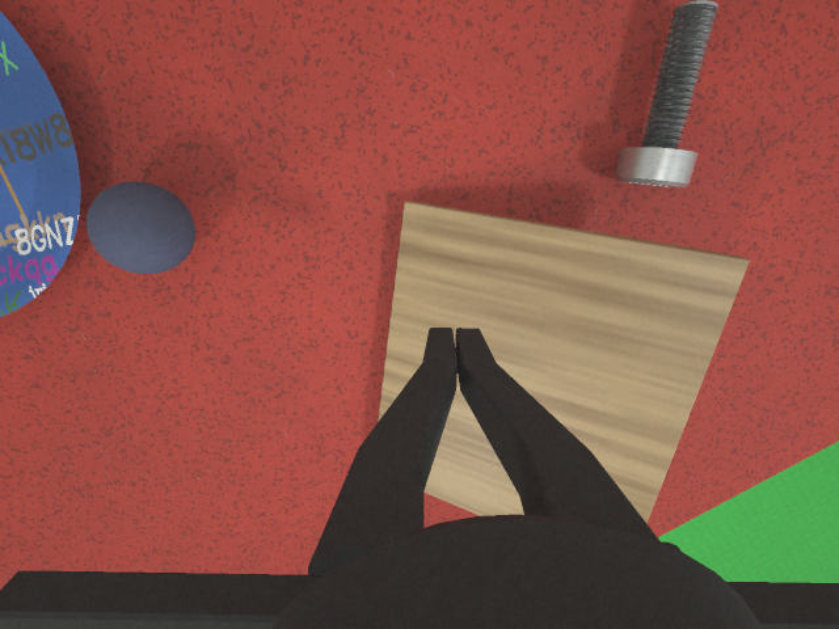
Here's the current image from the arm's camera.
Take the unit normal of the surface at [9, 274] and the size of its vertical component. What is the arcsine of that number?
66°
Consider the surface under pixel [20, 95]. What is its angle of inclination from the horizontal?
24°
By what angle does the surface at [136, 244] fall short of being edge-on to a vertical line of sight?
66°
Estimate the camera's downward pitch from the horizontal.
71°
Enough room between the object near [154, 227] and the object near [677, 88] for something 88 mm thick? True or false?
true
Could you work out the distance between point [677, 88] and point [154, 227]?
220 mm
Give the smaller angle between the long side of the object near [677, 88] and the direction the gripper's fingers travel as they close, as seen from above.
85°
